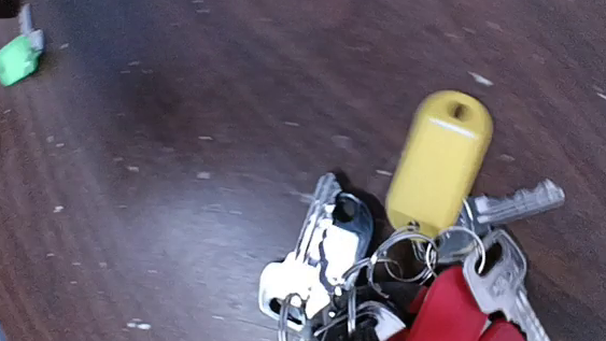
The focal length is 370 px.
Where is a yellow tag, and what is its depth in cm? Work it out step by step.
Pixel: (450, 137)
Opposite edges: (403, 152), (475, 177)
Span in pixels = √((475 − 403)² + (177 − 152)²) = 76 px
True span ≈ 2.2 cm
Distance from the camera = focal length × true span ÷ span in pixels = 370 × 2.2 ÷ 76 = 10.7 cm
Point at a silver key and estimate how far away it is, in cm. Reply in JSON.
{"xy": [497, 290], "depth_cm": 9.3}
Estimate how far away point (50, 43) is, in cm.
14.9
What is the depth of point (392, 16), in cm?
12.2
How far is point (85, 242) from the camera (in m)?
0.131
